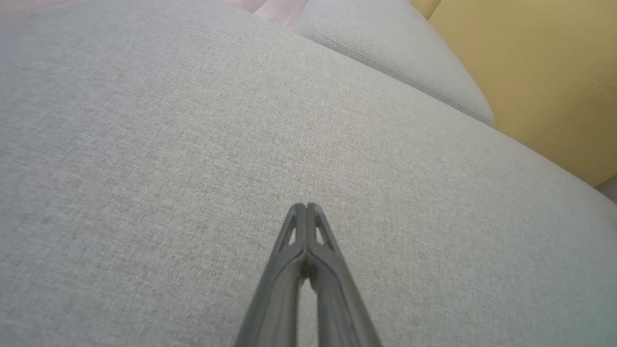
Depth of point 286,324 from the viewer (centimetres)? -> 5.9
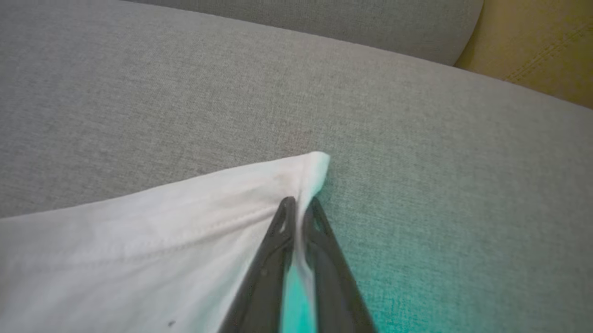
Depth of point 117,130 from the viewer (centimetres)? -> 10.3
